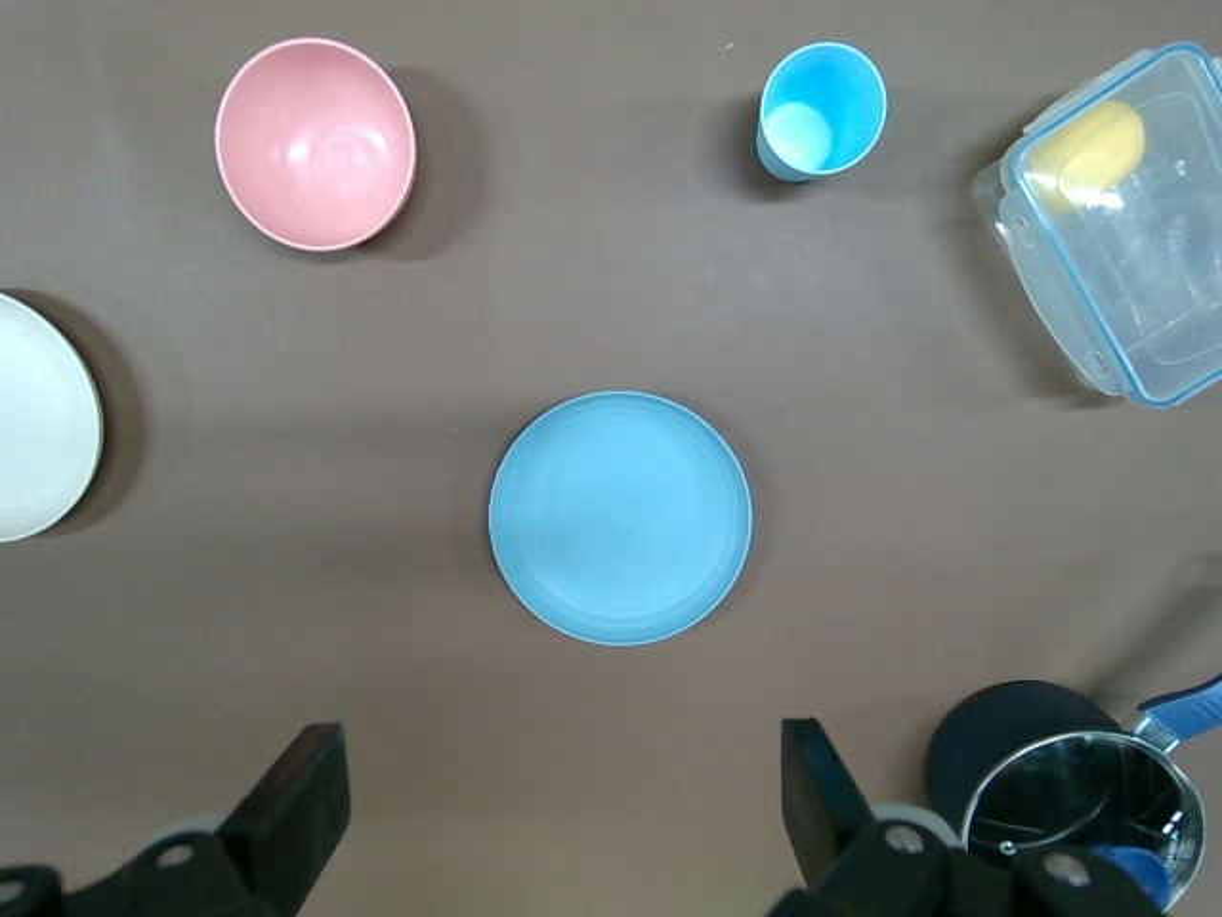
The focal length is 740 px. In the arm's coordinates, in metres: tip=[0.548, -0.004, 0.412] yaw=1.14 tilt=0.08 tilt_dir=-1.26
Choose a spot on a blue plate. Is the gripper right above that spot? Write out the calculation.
Blue plate: at (621, 516)
Going straight down, the gripper lands at: (627, 448)
Gap right in the image ≈ -0.005 m
Gap up in the image ≈ -0.053 m
Image right, in the arm's axes = (cos(yaw), sin(yaw)) = (cos(1.14), sin(1.14)) = (0.418, 0.909)
Image up, in the arm's axes = (-sin(yaw), cos(yaw)) = (-0.909, 0.418)
Move = gap right × image right + gap up × image up = -0.005 × (0.418, 0.909) + (-0.053) × (-0.909, 0.418) = (0.046, -0.027) m
Target = tip + move = (0.548, -0.004) + (0.046, -0.027) = (0.594, -0.031) m
Distance to move = √(0.046² + (-0.027)²) = 0.053 m
Lined up (within 0.02 m)? 0.053 ≥ 0.02, so no
